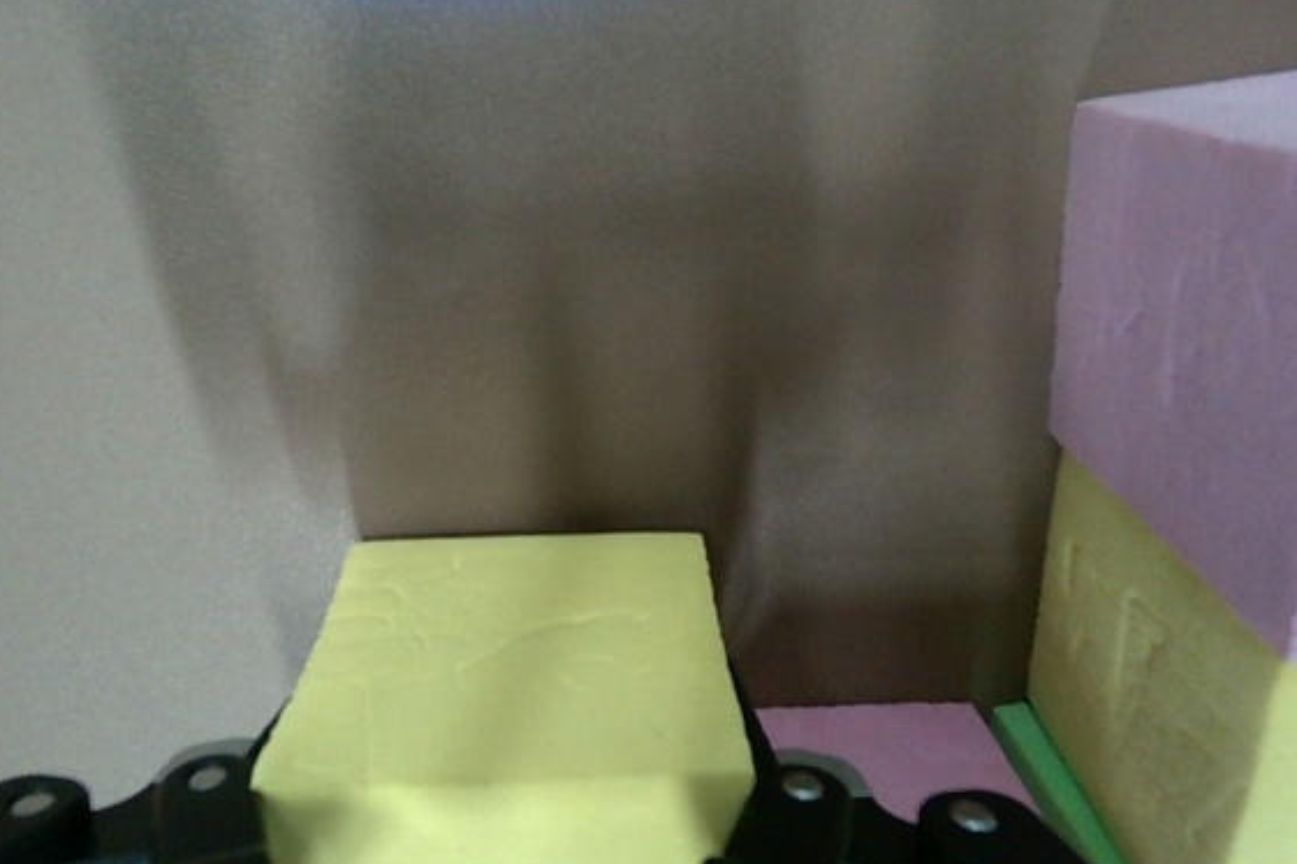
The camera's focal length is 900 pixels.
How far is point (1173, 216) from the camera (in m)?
0.12
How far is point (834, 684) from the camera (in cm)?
18.5
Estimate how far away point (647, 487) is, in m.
0.16
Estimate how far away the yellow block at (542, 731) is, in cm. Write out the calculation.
Real size ≈ 6.3 cm
Edges: (274, 731), (744, 731)
Size in pixels = 744 − 274 = 470 px
Distance from the camera = focal length × real size / size in pixels = 900 × 6.3 / 470 = 12.1 cm
